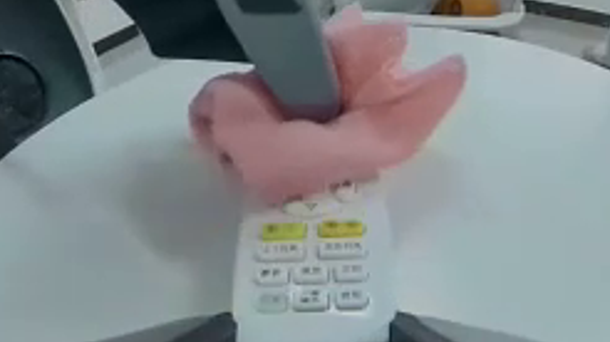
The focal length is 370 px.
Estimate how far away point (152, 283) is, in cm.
13.9
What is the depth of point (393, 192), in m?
0.169
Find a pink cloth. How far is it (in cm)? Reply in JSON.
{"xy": [281, 159], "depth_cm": 13.5}
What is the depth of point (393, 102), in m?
0.150
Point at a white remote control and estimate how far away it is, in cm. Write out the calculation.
Pixel: (313, 283)
Endpoints: (236, 280), (391, 266)
Apparent span = sqrt((391 - 236)^2 + (280 - 266)^2) = 156 px
True span ≈ 5.0 cm
Distance = focal length * true span / apparent span = 370 * 5.0 / 156 = 11.9 cm
